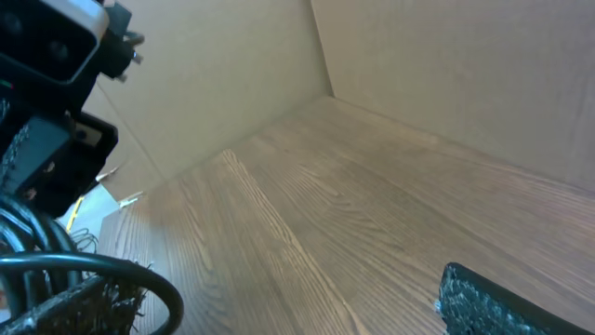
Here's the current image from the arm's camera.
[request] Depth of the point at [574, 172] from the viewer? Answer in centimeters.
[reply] about 43.7 cm
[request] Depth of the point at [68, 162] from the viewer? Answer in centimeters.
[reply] about 19.3 cm
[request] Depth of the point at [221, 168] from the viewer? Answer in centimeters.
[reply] about 88.2 cm
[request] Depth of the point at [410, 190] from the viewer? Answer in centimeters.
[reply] about 55.5 cm
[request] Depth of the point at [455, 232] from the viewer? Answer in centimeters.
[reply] about 45.4 cm
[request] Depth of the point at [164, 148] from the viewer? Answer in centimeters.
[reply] about 90.2 cm
